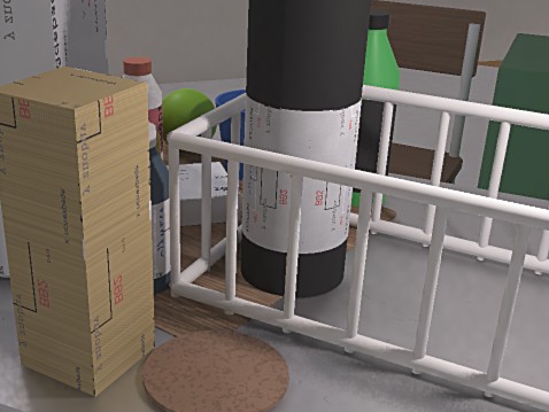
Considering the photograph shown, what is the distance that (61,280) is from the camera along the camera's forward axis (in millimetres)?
476

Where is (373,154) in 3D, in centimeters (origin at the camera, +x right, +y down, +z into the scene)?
(9.6, -5.0, 77.2)

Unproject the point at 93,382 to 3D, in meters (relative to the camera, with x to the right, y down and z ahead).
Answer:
(-0.117, 0.115, 0.498)

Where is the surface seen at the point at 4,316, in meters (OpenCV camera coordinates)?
(-0.206, 0.084, 0.584)

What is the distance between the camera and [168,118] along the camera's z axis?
0.874m

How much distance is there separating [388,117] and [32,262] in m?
0.344

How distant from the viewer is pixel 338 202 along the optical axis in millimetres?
606

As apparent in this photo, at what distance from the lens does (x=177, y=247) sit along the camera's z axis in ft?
1.969

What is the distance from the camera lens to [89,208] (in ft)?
1.480

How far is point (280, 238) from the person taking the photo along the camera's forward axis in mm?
607

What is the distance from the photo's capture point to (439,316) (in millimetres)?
615

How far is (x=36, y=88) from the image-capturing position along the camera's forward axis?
453 mm

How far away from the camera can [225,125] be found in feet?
2.683
